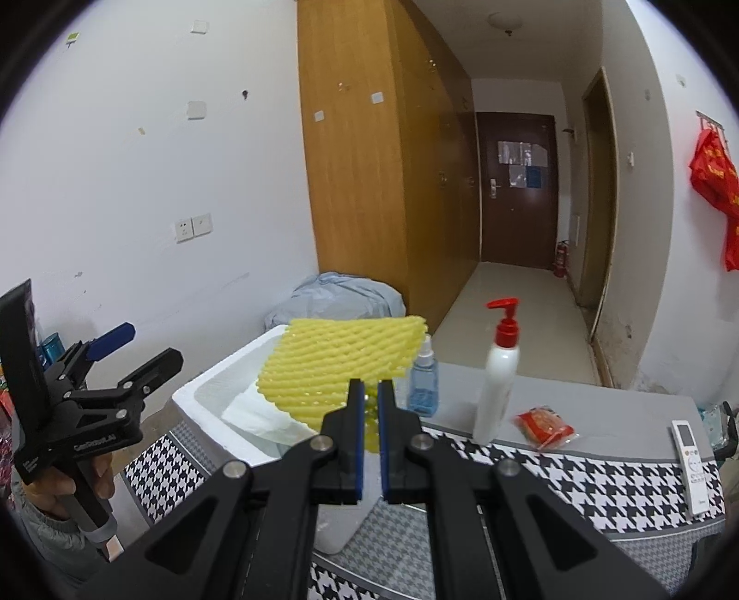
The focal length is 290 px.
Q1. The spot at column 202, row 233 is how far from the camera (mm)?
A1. 1008

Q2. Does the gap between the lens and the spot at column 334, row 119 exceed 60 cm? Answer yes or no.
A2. Yes.

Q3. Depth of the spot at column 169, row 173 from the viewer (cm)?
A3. 79.8

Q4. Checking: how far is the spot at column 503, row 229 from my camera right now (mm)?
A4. 3259

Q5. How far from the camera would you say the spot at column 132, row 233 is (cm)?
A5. 73.0

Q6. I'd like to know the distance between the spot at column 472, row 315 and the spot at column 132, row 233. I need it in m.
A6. 2.335

